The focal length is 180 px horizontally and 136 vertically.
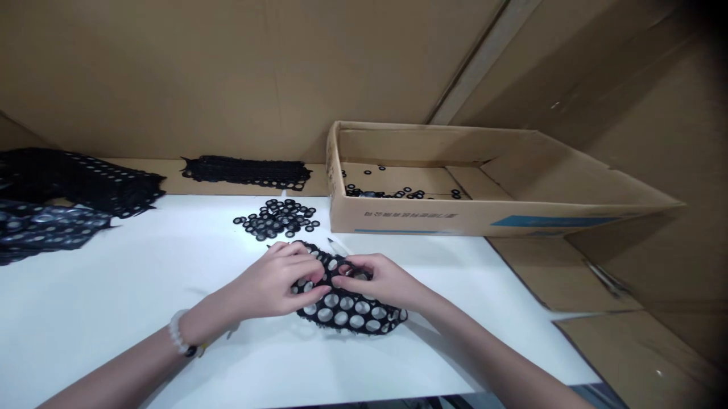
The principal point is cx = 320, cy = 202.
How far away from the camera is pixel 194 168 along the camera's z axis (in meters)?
0.461

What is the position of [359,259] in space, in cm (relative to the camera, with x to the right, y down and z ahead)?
(5.1, 9.9, 23.4)

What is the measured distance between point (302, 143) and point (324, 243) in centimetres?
35.9

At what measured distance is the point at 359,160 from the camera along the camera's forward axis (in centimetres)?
50.6

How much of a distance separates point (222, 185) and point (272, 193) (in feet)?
0.417

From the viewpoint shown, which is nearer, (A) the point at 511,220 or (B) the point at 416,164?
(A) the point at 511,220

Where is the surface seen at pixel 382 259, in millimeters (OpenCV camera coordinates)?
(79, 95, 227)

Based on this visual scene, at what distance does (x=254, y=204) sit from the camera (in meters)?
0.405

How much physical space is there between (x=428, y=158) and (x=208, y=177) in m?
0.593

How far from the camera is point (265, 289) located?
0.195 meters

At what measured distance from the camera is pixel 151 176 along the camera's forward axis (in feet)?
1.346

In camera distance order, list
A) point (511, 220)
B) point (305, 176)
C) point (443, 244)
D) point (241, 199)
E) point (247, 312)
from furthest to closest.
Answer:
point (305, 176), point (241, 199), point (443, 244), point (511, 220), point (247, 312)

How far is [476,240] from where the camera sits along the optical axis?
1.193ft

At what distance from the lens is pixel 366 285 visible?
0.679 ft

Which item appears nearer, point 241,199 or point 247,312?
point 247,312

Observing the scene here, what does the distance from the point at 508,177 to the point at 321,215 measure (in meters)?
0.502

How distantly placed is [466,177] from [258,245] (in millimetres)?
656

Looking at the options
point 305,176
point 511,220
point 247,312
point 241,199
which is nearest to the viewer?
point 247,312

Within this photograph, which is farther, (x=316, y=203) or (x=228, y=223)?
(x=316, y=203)

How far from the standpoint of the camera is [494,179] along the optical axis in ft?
1.602

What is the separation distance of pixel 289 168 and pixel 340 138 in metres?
0.171

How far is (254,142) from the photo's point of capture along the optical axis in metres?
0.503

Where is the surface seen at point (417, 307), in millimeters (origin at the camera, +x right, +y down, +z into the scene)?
(107, 153, 197)
